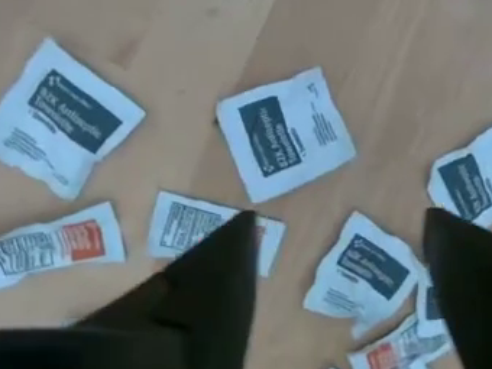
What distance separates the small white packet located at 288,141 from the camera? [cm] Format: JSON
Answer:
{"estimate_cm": 22.6}
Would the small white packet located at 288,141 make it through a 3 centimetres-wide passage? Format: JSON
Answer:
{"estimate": false}
